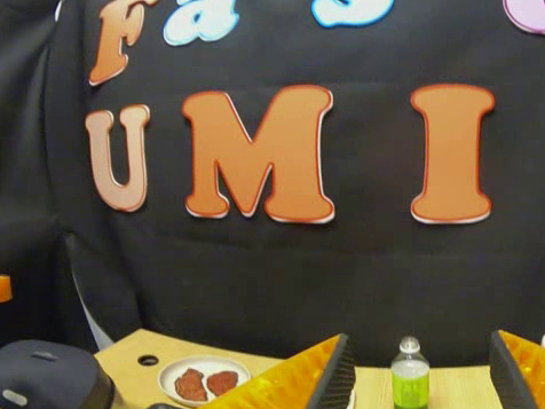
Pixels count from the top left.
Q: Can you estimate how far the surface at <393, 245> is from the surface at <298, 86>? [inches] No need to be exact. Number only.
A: 17
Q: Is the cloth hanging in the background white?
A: No, the cloth in the background is black.
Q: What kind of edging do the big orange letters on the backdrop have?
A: A darker reddish-brown outline
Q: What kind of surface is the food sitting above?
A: The food is on a plate on a light wood-coloured table.
